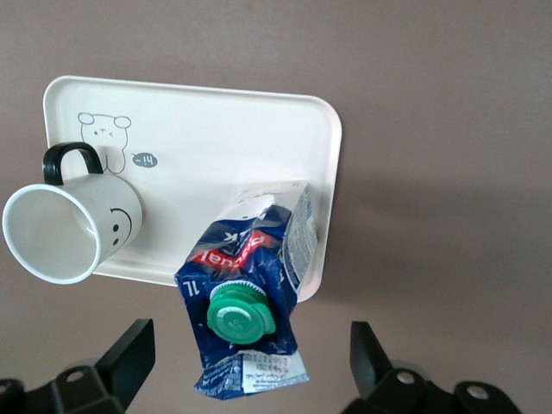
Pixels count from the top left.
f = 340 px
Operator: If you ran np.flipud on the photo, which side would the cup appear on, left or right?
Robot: left
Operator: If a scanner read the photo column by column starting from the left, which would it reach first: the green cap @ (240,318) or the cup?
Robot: the cup
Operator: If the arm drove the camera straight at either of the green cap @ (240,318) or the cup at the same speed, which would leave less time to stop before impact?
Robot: the green cap
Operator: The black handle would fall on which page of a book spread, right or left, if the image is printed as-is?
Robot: left
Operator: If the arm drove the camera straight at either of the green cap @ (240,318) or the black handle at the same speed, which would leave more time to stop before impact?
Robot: the black handle
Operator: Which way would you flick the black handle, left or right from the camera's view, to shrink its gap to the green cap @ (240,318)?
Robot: right
